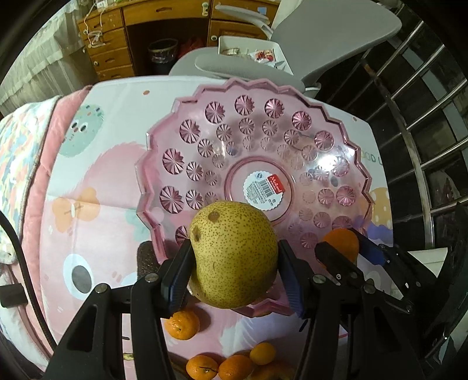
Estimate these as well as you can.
Looking through the camera, the dark fruit is about 15.4 cm away.
Side to side, the width of the speckled yellow pear is about 4.8 cm.
The pink plastic fruit plate sits 20.5 cm from the camera.
